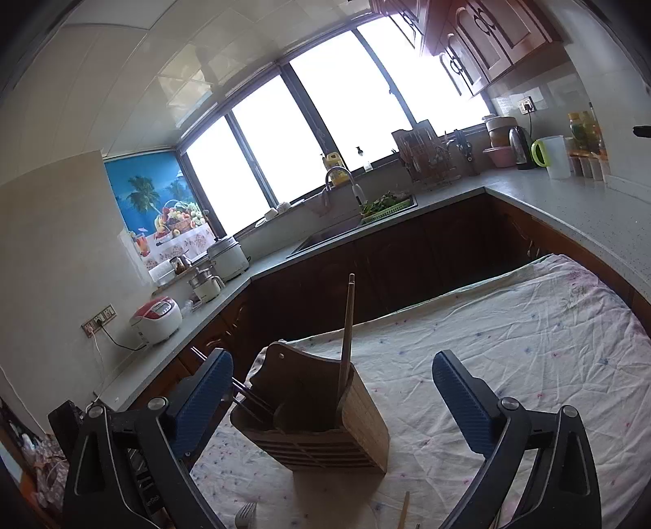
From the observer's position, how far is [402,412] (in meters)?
0.302

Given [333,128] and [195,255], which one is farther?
[195,255]

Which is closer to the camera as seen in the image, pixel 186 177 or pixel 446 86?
pixel 446 86

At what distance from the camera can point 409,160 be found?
1.320 m

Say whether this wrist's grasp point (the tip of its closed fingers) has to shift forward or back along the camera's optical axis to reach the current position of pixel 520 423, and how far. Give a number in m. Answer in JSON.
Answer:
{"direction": "back", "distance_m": 0.078}

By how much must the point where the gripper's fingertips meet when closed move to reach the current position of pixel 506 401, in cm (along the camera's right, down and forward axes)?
(6.0, 0.6, -6.5)

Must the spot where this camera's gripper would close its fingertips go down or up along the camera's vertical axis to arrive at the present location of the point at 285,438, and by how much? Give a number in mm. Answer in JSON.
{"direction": "down", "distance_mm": 130}

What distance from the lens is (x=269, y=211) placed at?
1967 millimetres

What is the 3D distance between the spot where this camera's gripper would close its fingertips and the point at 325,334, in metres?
0.467

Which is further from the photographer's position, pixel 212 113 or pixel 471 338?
pixel 212 113

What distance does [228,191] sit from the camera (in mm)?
2131

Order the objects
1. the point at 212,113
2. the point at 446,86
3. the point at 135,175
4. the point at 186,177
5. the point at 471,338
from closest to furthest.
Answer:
1. the point at 471,338
2. the point at 446,86
3. the point at 135,175
4. the point at 212,113
5. the point at 186,177

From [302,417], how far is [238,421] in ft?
0.267

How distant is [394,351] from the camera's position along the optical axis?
0.424 meters

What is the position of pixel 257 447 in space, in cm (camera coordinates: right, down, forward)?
(-12.4, 28.4, 34.1)

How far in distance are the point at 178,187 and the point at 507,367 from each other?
2.563 metres

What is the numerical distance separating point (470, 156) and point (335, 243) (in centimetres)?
95.9

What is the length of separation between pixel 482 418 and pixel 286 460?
295 millimetres

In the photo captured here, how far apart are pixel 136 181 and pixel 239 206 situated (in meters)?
1.023

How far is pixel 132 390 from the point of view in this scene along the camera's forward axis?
68.5 centimetres

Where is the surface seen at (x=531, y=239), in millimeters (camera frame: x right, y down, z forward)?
(649, -130, 612)

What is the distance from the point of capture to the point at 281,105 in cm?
166.6

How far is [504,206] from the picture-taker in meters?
0.770

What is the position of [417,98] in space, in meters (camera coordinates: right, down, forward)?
(0.627, -1.310, 1.386)

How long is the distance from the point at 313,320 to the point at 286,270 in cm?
35.9

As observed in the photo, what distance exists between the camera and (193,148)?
6.563ft

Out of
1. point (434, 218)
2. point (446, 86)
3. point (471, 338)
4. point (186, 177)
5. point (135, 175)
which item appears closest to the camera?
point (471, 338)
